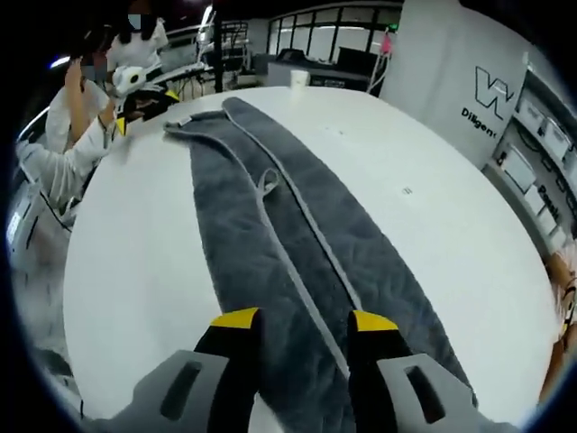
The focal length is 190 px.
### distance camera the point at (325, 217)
0.212 m.

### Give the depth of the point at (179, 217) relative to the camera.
0.202 m.

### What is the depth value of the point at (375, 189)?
0.276 m.

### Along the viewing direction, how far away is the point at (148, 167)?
0.259 m.

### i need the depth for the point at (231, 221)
0.201 m.

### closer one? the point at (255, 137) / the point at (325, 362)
The point at (325, 362).

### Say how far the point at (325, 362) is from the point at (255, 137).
0.350 m.

